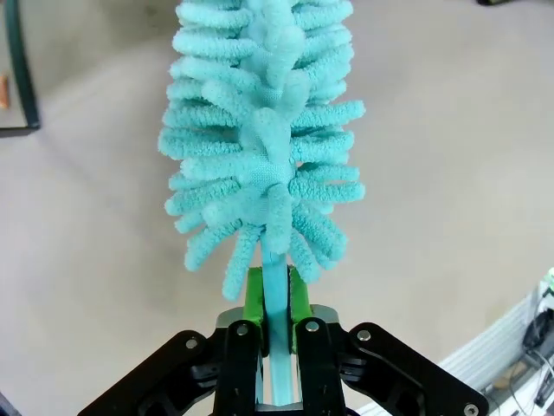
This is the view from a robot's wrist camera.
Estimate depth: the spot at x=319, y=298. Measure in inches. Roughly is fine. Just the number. 10
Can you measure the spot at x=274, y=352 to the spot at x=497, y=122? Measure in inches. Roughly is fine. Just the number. 12
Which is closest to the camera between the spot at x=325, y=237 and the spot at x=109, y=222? spot at x=325, y=237
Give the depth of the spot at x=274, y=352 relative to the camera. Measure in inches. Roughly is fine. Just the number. 5
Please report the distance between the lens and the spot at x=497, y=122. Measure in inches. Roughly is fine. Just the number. 10
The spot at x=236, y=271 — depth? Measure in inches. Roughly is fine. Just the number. 5
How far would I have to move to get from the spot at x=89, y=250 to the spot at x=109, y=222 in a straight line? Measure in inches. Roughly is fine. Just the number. 1
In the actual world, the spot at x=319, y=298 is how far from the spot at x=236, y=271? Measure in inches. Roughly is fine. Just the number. 6
